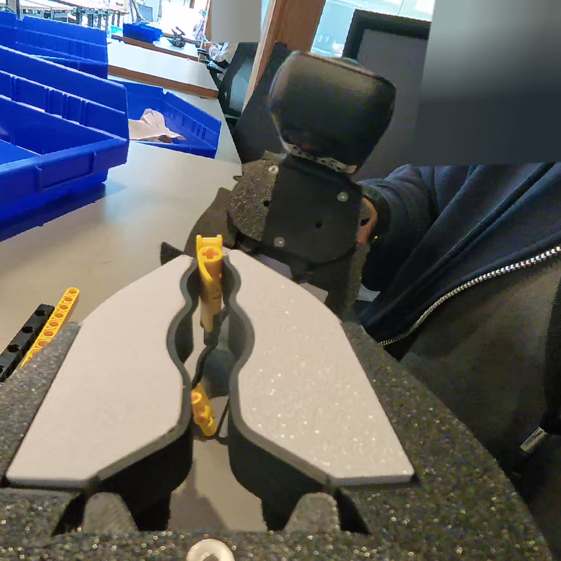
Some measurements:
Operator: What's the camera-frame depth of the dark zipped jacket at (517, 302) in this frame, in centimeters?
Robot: 25.6 cm.
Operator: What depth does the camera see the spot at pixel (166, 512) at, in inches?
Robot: 6.6 in.
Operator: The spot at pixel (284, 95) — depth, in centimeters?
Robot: 15.0 cm.
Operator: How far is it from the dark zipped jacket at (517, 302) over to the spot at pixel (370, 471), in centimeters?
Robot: 22.3 cm.
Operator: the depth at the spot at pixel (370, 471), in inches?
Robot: 2.6 in.
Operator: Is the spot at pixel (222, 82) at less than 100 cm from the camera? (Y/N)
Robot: N.
